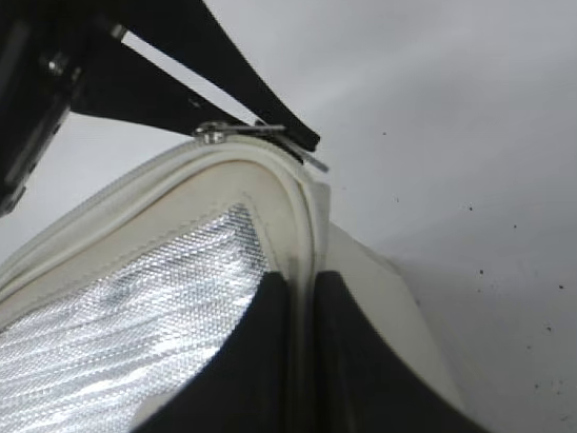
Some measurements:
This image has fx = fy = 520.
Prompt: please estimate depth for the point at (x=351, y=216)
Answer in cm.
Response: Around 28.1 centimetres

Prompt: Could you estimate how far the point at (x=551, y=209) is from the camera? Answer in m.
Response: Around 0.238 metres

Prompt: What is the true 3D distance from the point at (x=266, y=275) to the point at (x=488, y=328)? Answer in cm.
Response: Around 16.0 centimetres

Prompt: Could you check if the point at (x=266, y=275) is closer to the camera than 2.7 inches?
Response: No

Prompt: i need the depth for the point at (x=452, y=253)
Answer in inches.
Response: Around 9.9 inches

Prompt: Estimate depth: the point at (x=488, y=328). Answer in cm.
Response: Around 23.8 centimetres

